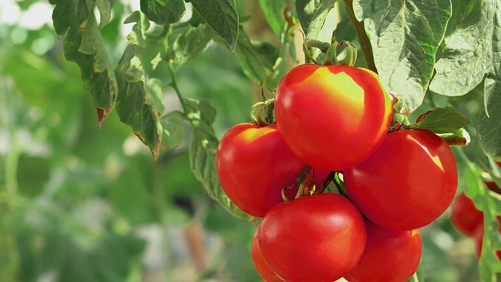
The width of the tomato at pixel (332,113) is 7.0 cm.
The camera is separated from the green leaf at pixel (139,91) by 67.4 cm.
